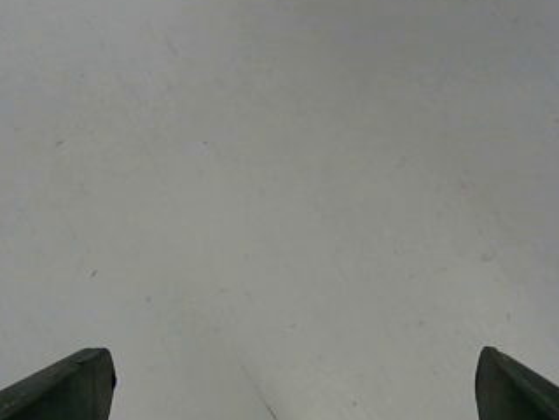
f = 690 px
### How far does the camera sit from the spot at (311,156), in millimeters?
354mm

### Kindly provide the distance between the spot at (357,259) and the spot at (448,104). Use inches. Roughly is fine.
4in

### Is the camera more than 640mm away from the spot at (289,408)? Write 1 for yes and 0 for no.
0

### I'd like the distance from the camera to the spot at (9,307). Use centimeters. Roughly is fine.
32cm

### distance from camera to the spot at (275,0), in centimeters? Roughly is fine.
40cm

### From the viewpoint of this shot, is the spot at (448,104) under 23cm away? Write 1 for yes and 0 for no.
0

